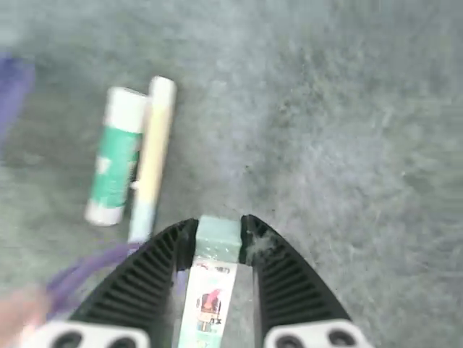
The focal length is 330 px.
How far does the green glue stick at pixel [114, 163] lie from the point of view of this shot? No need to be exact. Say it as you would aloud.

Eighteen centimetres

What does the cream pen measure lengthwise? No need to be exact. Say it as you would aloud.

Ten centimetres

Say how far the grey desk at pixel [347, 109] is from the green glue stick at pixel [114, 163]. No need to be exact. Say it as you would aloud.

Thirteen centimetres

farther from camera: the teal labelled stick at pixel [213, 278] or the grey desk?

The grey desk

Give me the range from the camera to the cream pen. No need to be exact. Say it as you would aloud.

Nineteen centimetres

